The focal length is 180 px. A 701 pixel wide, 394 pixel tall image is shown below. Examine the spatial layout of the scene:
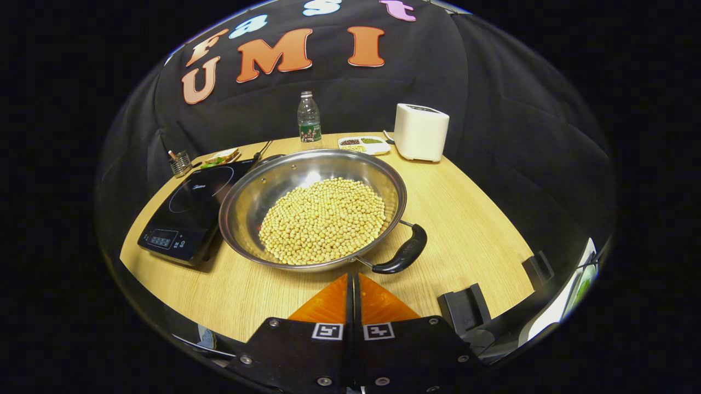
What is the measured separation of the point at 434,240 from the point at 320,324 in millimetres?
226

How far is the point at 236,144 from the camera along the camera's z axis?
2.413ft

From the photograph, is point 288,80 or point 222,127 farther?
point 222,127

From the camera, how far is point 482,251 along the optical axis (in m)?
0.209

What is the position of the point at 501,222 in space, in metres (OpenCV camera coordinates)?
(0.299, 0.048, 0.254)

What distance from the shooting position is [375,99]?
0.685 meters

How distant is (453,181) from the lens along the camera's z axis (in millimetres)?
376

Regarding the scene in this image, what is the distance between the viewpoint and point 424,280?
0.187 m

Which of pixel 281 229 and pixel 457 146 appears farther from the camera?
pixel 457 146

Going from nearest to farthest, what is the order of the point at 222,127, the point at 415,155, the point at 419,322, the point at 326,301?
1. the point at 419,322
2. the point at 326,301
3. the point at 415,155
4. the point at 222,127

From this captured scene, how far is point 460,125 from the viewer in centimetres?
70.3

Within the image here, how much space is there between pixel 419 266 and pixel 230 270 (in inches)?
10.51

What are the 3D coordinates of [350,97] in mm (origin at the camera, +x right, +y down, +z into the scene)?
(-6, -537, 673)

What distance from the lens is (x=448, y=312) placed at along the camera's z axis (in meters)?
0.131

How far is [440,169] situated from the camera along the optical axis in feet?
1.402

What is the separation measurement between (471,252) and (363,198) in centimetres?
20.0

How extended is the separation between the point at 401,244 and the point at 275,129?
805 mm

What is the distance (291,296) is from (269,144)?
70.6cm

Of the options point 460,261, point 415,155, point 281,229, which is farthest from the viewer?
point 415,155

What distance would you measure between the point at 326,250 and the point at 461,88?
99.9 cm

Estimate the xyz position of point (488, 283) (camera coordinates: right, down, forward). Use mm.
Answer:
(190, 130, 161)

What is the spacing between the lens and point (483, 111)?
546mm

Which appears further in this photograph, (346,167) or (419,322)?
(346,167)
